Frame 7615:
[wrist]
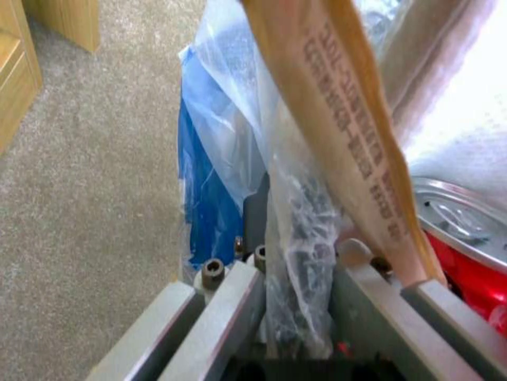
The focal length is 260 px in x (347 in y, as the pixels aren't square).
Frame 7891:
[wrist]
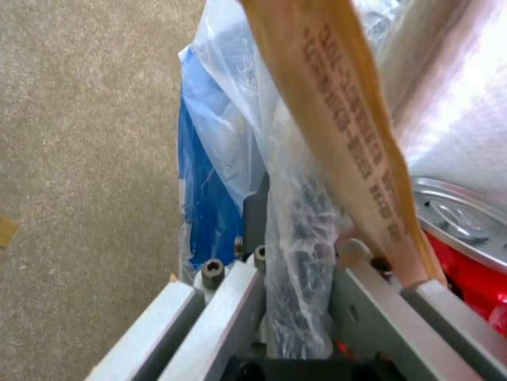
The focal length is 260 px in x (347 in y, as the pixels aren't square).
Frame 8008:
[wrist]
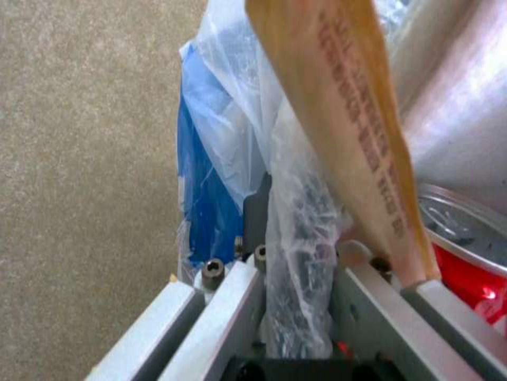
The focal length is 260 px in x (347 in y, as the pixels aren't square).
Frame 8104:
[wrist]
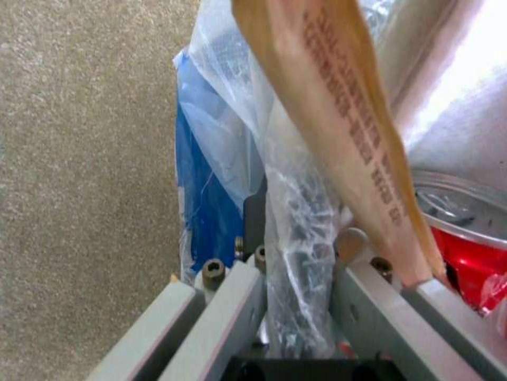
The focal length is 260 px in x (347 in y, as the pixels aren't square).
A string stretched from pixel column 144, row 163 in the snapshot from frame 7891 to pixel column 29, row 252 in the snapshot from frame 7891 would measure 17.5 cm.
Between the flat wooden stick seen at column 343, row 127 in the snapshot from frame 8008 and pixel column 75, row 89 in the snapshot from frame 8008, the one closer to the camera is the flat wooden stick seen at column 343, row 127 in the snapshot from frame 8008.
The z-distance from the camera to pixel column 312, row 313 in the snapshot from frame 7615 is 9.3 cm.
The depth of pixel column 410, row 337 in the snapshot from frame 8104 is 6.5 cm.
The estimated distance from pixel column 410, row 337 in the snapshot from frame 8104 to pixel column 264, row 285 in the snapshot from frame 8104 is 4.8 cm.
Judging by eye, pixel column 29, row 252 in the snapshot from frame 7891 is 34.1 cm from the camera.
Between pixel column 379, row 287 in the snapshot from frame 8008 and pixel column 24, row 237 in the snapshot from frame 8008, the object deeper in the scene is pixel column 24, row 237 in the snapshot from frame 8008.
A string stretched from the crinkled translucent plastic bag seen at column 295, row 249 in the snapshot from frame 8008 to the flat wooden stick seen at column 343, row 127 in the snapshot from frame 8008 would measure 3.5 cm.
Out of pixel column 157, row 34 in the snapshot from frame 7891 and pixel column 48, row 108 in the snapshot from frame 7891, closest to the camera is pixel column 48, row 108 in the snapshot from frame 7891.
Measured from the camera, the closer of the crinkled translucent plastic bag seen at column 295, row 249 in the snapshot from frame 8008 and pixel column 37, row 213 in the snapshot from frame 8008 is the crinkled translucent plastic bag seen at column 295, row 249 in the snapshot from frame 8008.
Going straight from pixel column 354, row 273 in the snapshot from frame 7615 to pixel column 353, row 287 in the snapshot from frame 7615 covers 0.4 cm.
